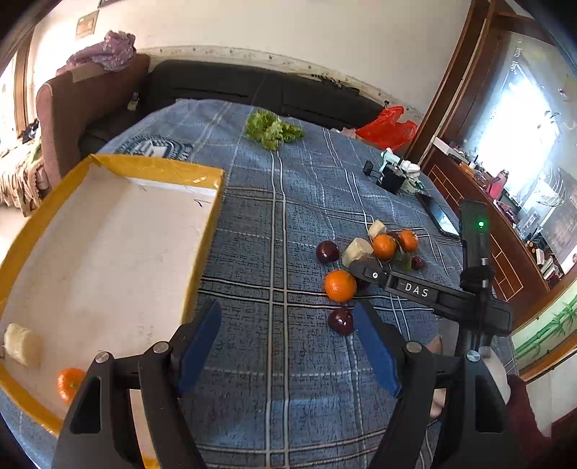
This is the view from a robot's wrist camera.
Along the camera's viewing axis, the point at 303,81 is 119.5 centimeters out.
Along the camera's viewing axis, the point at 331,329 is 20.6 centimeters out.
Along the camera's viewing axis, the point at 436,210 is 46.5 centimeters out.
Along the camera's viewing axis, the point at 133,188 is 24.9 centimeters out.
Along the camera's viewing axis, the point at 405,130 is 102.9 centimeters out.
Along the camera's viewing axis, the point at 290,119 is 60.3 centimeters out.
